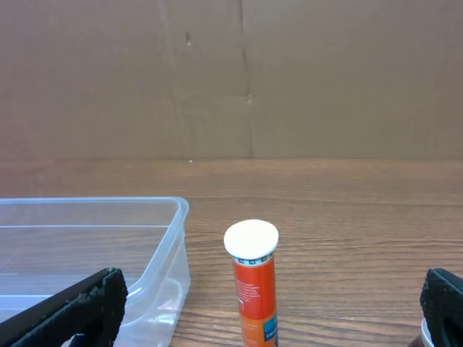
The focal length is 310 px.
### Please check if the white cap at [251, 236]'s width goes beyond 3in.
No

